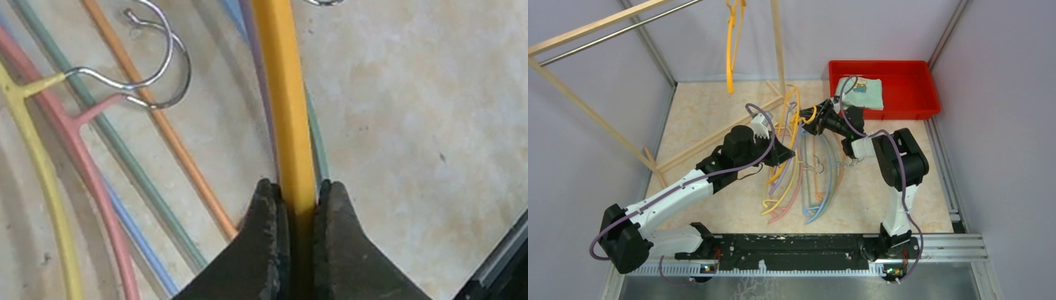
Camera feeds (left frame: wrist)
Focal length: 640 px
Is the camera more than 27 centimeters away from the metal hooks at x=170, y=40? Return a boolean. true
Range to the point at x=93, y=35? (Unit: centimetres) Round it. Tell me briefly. 34 centimeters.
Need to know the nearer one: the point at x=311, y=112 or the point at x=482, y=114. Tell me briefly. Going with the point at x=311, y=112.
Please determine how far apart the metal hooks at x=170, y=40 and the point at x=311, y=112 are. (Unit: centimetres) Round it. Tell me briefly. Straight line: 10 centimeters.
